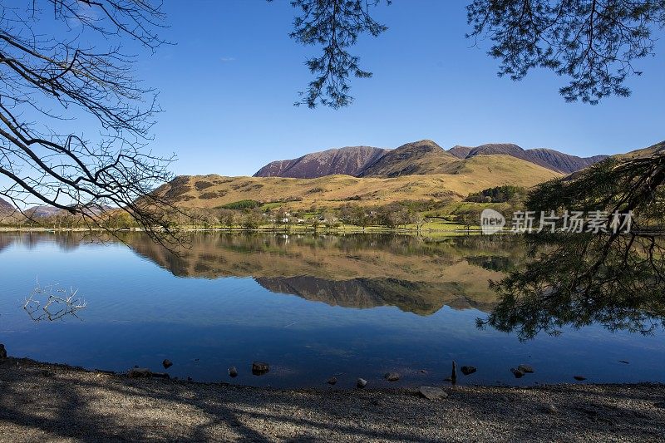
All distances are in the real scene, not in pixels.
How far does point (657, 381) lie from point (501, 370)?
198 inches

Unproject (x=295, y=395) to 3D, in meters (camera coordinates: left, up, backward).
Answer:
(1.08, -5.07, -11.48)

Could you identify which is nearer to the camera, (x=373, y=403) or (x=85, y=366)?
(x=373, y=403)

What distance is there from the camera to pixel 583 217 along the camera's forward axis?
9.30 metres

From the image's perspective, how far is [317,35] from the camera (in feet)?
25.5

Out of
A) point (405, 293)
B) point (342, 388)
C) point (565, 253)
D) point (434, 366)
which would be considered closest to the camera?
point (565, 253)

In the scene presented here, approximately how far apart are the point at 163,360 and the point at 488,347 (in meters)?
14.0

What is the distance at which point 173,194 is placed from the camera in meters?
5.91

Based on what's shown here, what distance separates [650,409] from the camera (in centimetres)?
1025

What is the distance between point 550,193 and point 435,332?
42.4 ft

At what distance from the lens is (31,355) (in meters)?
15.9

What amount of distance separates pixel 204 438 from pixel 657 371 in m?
16.4

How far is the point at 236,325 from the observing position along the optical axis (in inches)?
851

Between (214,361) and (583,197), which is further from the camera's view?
(214,361)

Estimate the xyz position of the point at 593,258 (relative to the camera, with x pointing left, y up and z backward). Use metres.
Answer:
(-6.66, -0.94, -10.05)

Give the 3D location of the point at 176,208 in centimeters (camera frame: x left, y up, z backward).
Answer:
(220, 19, -556)

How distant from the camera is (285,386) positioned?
13.2 m

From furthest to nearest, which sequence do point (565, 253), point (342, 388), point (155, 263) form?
point (155, 263), point (342, 388), point (565, 253)

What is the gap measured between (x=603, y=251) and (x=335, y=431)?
770 cm

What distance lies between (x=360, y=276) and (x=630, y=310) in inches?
1292

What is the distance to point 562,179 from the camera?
10008 mm

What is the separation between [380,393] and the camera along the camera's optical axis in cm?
1199
